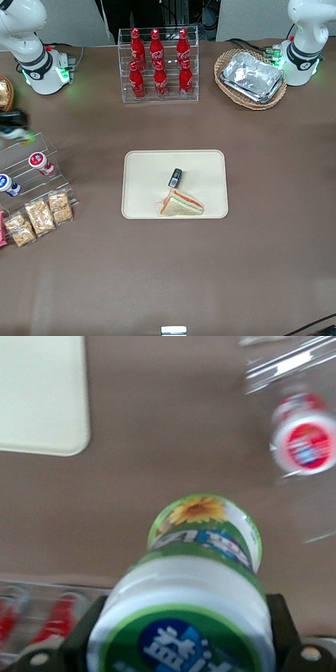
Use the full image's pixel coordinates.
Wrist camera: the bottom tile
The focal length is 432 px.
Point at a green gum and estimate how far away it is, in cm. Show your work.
Pixel: (185, 642)
Edge pixels: (102, 612), (269, 612)
Size in pixels = 269 - 102 = 167 px
Real size ~ 4.8 cm
Depth = focal length * real size / size in pixels = 432 * 4.8 / 167 = 12.4 cm
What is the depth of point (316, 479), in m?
0.571
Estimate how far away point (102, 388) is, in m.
0.548
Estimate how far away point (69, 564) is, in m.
0.662
